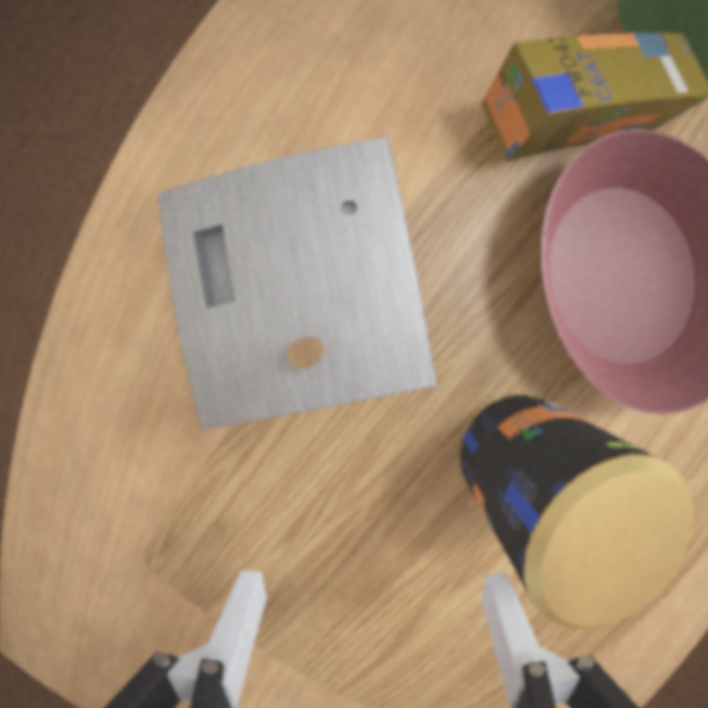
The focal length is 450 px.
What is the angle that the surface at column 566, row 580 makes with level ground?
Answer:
~0°
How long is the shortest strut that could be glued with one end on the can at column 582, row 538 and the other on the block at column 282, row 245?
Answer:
~0.038 metres
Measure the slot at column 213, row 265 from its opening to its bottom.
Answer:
~0.012 metres
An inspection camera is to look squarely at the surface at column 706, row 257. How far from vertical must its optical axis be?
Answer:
~64°
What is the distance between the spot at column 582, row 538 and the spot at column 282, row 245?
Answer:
~0.151 metres
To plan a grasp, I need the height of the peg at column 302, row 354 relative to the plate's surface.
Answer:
~0.021 metres
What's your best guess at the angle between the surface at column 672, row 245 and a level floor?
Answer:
~1°
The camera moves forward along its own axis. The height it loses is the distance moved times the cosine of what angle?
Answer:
~5°
